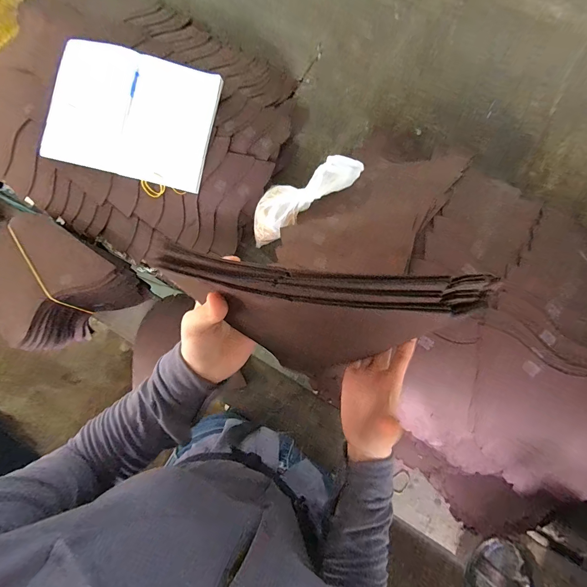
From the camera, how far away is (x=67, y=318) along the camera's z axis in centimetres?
69.0

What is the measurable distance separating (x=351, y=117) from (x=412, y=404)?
0.67 metres

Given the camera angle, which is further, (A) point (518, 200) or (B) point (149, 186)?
(B) point (149, 186)

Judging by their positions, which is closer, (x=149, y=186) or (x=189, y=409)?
(x=189, y=409)

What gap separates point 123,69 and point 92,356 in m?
1.25

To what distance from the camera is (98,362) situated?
149.2cm

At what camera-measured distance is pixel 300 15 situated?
782mm

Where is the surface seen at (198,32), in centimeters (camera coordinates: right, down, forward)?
(-22.8, -62.3, 75.7)

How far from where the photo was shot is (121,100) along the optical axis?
0.67m

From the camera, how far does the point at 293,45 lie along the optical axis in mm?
780

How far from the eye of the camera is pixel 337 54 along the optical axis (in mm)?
776

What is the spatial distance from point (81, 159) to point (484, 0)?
1028mm

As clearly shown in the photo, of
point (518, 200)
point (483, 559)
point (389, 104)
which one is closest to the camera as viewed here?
point (483, 559)

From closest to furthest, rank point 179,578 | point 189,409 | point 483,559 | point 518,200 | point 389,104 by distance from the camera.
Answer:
point 179,578 → point 189,409 → point 483,559 → point 518,200 → point 389,104

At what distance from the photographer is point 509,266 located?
0.56m

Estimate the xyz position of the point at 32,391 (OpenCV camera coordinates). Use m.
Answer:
(-1.208, 0.451, 1.463)

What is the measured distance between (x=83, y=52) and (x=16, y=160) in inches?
10.63

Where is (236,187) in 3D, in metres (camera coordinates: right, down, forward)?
(-0.126, -0.236, 0.706)

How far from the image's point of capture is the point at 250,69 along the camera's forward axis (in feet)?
2.51

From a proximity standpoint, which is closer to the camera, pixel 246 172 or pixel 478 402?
pixel 478 402

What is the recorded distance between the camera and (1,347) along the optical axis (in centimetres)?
139.6

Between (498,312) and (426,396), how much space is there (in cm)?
19.3

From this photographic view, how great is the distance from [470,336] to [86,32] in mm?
997
